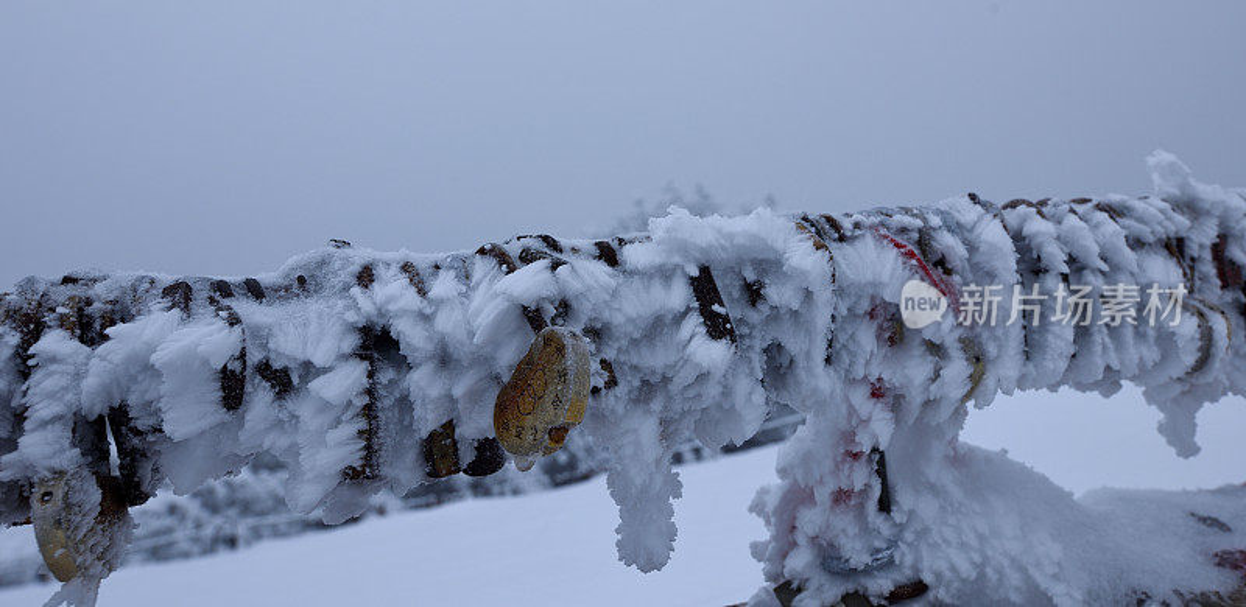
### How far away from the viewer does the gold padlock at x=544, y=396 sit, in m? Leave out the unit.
0.293

